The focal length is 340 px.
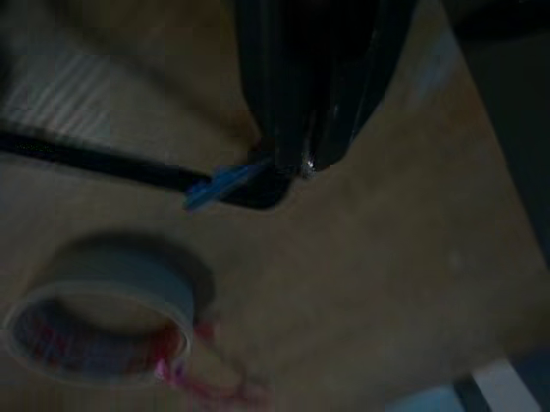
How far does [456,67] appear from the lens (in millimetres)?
135

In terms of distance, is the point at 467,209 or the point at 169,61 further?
the point at 467,209

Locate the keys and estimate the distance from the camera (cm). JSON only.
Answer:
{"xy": [224, 181], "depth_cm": 14.4}

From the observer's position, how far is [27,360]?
170 mm

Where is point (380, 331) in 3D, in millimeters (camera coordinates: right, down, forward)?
(76, 89, 246)

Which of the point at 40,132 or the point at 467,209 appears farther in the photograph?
the point at 467,209

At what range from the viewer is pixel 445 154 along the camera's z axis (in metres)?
0.159

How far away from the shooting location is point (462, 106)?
0.145 metres

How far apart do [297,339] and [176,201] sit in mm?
141

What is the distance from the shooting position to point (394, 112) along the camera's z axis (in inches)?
5.56

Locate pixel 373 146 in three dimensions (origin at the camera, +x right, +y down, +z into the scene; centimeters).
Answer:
(4.3, -2.8, 15.0)

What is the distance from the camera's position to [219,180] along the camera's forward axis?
144mm

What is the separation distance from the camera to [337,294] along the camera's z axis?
0.213 metres

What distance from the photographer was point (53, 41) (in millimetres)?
106

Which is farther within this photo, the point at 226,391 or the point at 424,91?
the point at 226,391

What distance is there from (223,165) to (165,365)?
126mm

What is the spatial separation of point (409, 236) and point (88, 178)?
163mm

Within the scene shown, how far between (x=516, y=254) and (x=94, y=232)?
24.6cm
